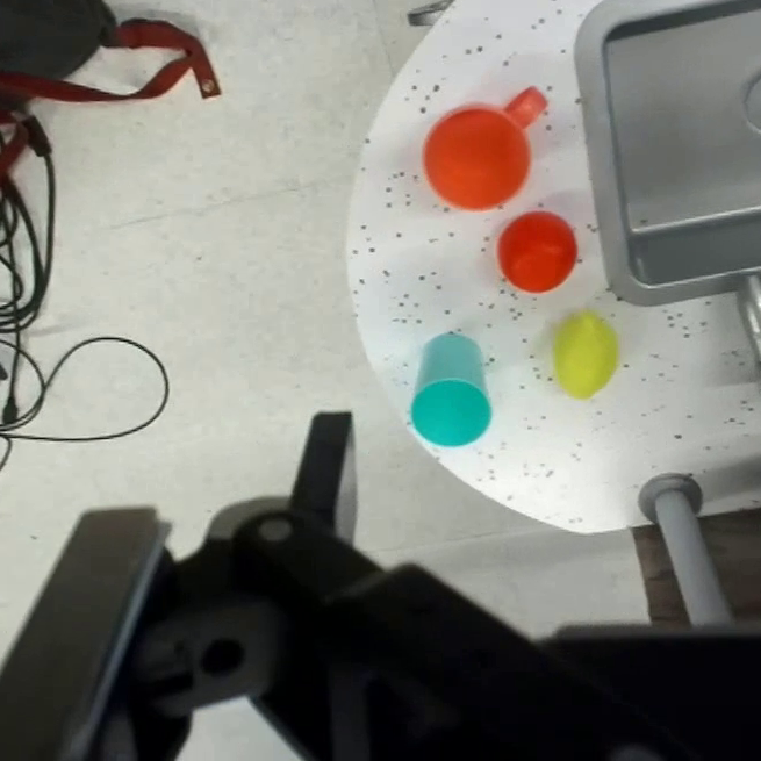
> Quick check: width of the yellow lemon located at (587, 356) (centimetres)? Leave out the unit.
4.0
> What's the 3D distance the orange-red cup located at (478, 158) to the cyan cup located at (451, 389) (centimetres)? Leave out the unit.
13.0
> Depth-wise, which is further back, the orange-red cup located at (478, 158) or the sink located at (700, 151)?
sink
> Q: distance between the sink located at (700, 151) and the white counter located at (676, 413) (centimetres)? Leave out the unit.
16.9
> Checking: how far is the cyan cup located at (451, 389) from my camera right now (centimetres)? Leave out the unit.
48.8
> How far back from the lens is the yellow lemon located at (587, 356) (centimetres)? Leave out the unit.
51.7
